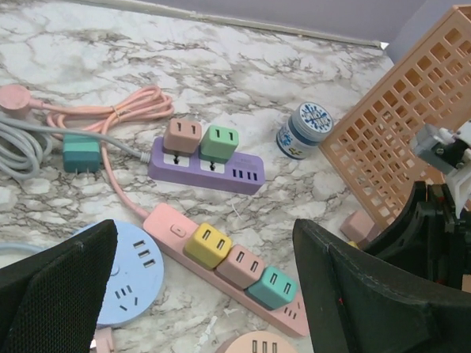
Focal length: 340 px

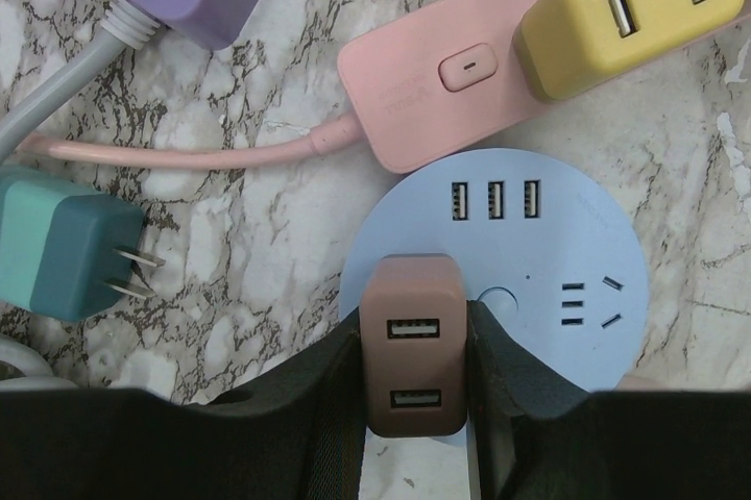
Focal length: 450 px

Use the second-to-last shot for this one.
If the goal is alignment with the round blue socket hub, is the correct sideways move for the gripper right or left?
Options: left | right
left
